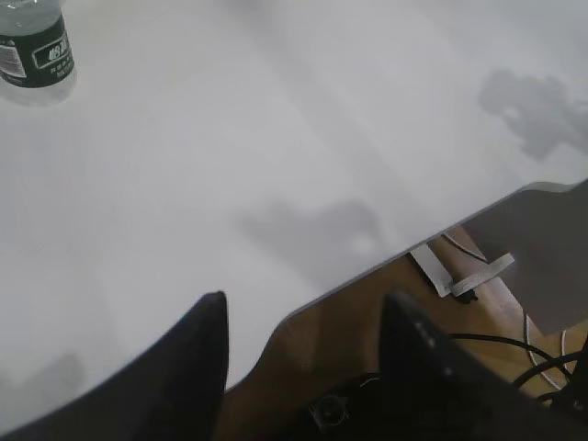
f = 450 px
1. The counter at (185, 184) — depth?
The counter at (185, 184) sits about 38.0 cm away.
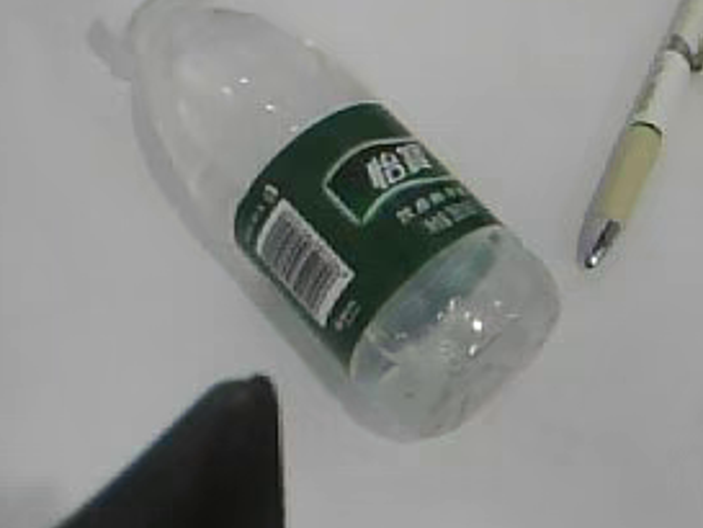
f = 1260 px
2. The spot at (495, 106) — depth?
The spot at (495, 106) sits about 41.9 cm away.
